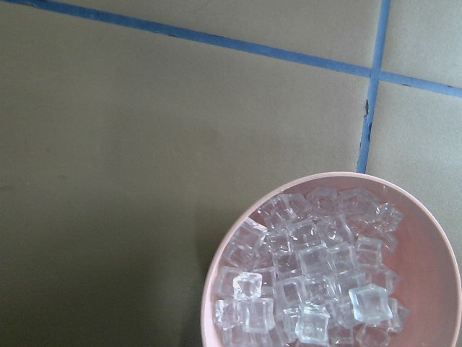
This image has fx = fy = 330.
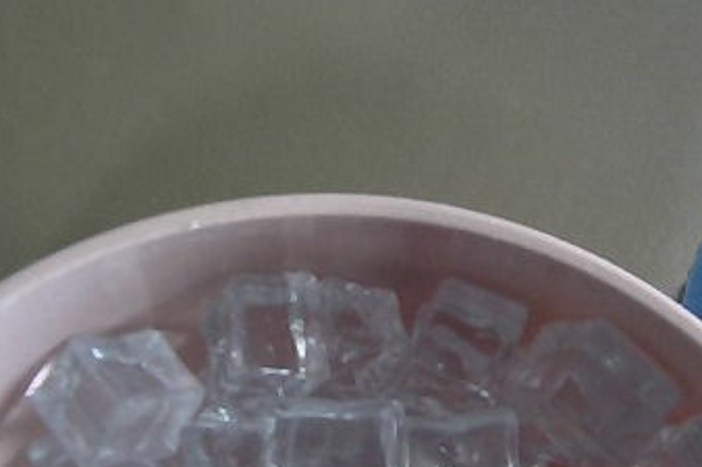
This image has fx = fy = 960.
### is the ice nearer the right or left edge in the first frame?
right

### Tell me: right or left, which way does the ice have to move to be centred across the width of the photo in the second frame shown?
right

